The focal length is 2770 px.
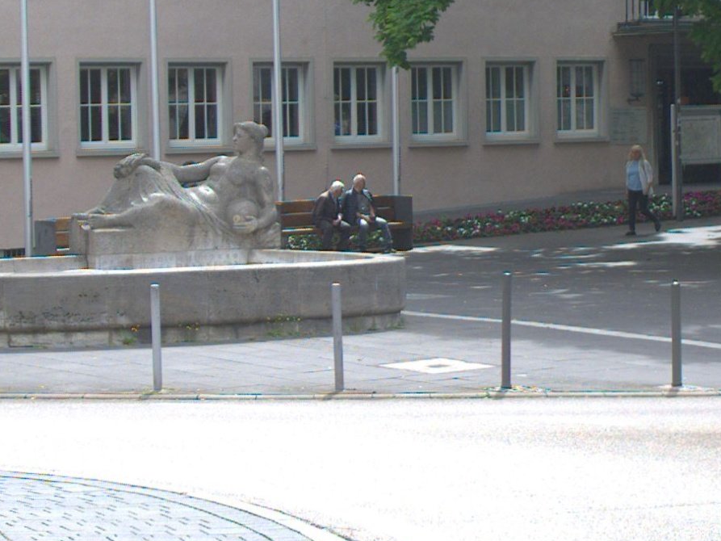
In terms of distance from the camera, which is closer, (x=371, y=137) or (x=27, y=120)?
(x=27, y=120)

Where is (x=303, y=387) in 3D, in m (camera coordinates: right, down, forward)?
(-0.51, 1.03, 24.75)

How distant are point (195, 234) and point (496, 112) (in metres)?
22.6

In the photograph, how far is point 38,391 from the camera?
2462 centimetres

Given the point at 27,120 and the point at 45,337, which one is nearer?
the point at 45,337

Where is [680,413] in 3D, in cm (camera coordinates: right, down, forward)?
(254, 113, 2211)

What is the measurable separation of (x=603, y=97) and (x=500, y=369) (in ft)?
101

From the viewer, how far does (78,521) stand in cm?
1428

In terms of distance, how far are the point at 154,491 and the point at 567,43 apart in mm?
40255

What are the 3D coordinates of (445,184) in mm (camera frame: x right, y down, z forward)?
(1639, -1652, 53421)

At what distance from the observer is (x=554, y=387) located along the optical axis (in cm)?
2459

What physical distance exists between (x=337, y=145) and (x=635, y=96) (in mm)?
7853

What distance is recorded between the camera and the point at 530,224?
4984 cm

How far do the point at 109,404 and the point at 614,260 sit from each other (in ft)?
66.8

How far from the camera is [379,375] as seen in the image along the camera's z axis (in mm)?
25494

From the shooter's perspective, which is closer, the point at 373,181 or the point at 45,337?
the point at 45,337

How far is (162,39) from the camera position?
49.2m

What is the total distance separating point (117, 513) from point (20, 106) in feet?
110

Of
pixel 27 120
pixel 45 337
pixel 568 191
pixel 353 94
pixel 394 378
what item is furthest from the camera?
pixel 568 191

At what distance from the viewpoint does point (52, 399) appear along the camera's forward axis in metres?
24.2

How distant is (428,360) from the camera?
26.5m

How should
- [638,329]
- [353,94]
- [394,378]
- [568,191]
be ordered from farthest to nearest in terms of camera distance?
[568,191], [353,94], [638,329], [394,378]

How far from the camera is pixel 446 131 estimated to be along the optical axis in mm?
53607
